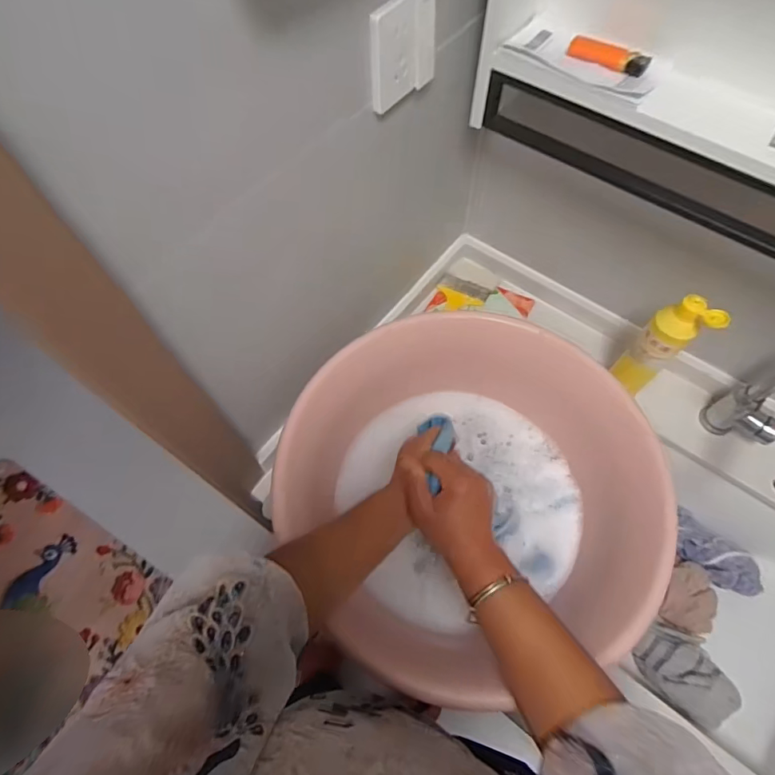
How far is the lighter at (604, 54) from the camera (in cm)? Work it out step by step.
Endpoints: (569, 43), (647, 68)
Actual span ~ 8.4 cm
Span in pixels = sqrt((647 - 569)**2 + (68 - 43)**2) = 82 px
Focal length ~ 470 px
Depth = focal length * actual span / span in pixels = 470 * 8.4 / 82 = 48.1 cm
